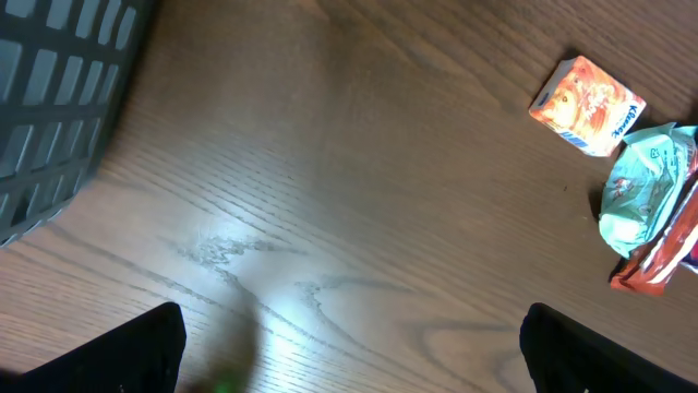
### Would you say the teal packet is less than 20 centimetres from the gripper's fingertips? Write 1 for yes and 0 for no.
0

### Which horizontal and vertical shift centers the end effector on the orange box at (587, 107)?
19.0 centimetres right, 1.2 centimetres up

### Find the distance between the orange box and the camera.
28.3 centimetres

